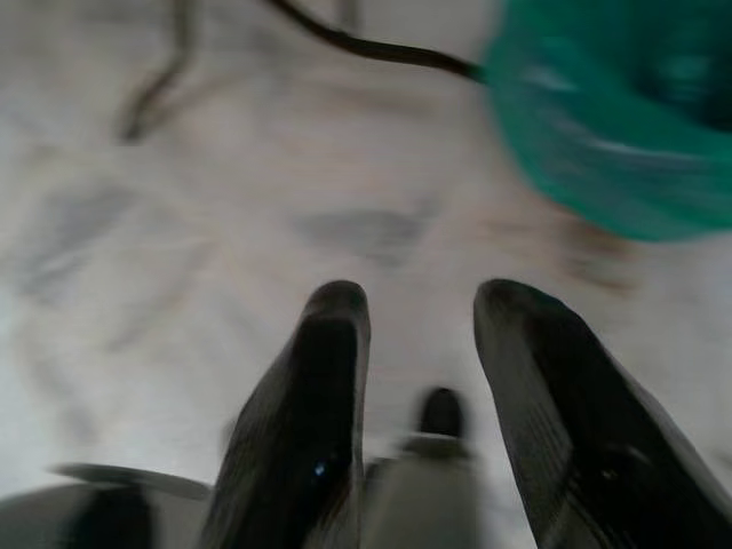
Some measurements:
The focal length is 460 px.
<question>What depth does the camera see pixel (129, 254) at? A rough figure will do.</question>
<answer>77 centimeters</answer>
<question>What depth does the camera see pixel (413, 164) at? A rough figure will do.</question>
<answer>74 centimeters</answer>
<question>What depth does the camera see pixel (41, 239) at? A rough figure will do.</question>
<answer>81 centimeters</answer>
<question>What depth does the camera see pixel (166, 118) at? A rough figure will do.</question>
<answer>80 centimeters</answer>
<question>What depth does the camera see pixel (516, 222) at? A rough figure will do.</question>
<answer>71 centimeters</answer>
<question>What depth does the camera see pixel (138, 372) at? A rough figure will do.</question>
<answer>73 centimeters</answer>
